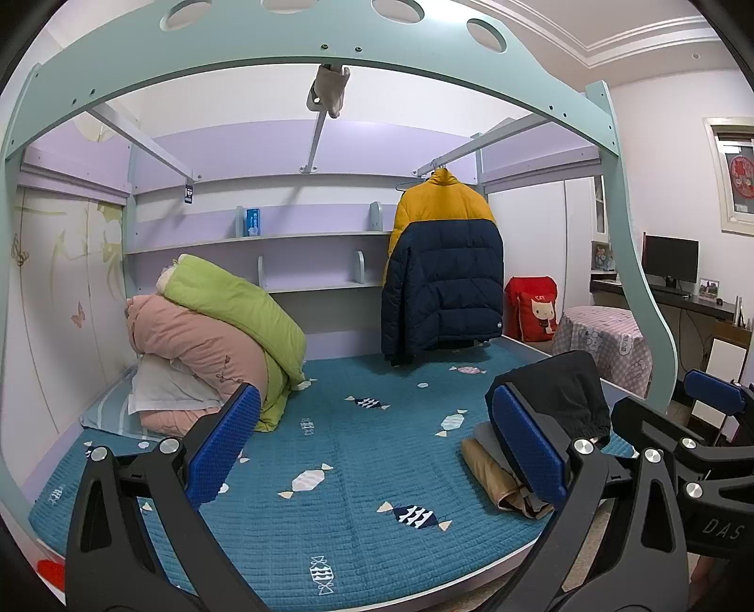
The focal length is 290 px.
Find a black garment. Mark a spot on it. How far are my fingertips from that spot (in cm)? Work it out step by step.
Where the fingertips would meet: pixel (376, 378), depth ≈ 13.1 cm
Black garment: pixel (443, 281), depth ≈ 114.9 cm
Ahead = object depth − fingertip depth = 114.9 − 13.1 = 101.8 cm
Right of the fingertips ≈ 27.2 cm
Down from the fingertips ≈ -12.2 cm
Total distance = √(ahead² + right² + down²) = √(101.8² + 27.2² + (-12.2)²) = 106.1 cm
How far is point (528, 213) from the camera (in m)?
1.60
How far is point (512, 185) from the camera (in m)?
1.20
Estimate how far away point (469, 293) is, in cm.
115.6
